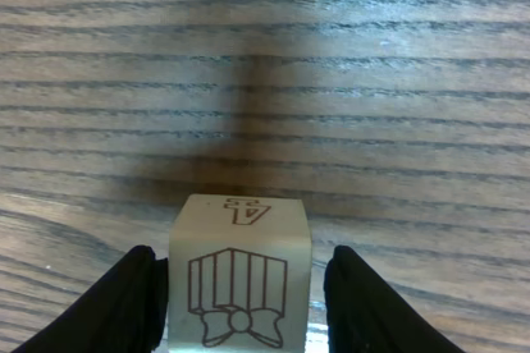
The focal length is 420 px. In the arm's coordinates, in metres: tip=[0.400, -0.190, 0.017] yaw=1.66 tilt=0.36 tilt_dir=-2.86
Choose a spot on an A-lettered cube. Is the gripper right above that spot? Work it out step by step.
A-lettered cube: pixel (240, 237)
Going straight down, the gripper lands at: (227, 270)
Offset right in the image ≈ 0.003 m
Offset up in the image ≈ 0.012 m
Image right, in the arm's axes = (cos(yaw), sin(yaw)) = (cos(1.66), sin(1.66)) = (-0.089, 0.996)
Image up, in the arm's axes = (-sin(yaw), cos(yaw)) = (-0.996, -0.089)
Move = offset right × image right + offset up × image up = 0.003 × (-0.089, 0.996) + 0.012 × (-0.996, -0.089) = (-0.012, 0.002) m
New position = tip + move = (0.400, -0.190) + (-0.012, 0.002) = (0.388, -0.188) m
Length of the move = √((-0.012)² + 0.002²) = 0.012 m
Lined up (within 0.02 m)? 0.012 < 0.02, so yes
